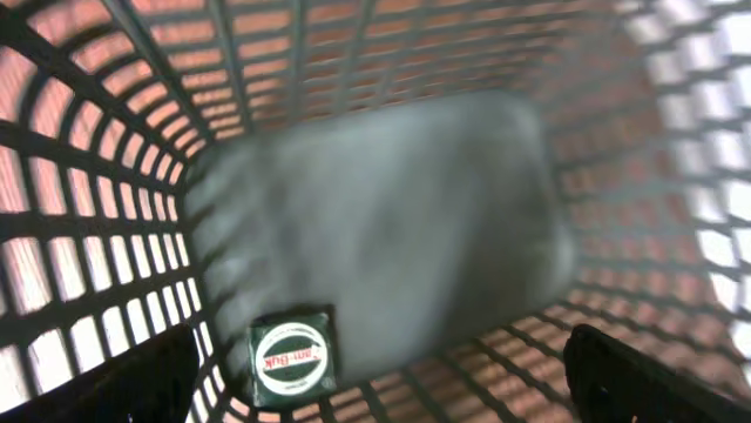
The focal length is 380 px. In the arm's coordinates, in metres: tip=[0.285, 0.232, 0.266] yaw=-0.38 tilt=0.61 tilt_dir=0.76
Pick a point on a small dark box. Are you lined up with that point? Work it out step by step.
Small dark box: pixel (293, 360)
Spot straight below the gripper: (297, 274)
Offset right in the image ≈ -0.003 m
Offset up in the image ≈ -0.066 m
Image right, in the arm's axes = (cos(yaw), sin(yaw)) = (cos(-0.38), sin(-0.38)) = (0.929, -0.371)
Image up, in the arm's axes = (-sin(yaw), cos(yaw)) = (0.371, 0.929)
Move = offset right · image right + offset up · image up = -0.003 · (0.929, -0.371) + (-0.066) · (0.371, 0.929) = (-0.027, -0.060) m
Goal = tip + move = (0.285, 0.232) + (-0.027, -0.060) = (0.258, 0.172) m
Length of the move = √((-0.027)² + (-0.060)²) = 0.066 m
Lined up (within 0.02 m)? 0.066 ≥ 0.02, so no
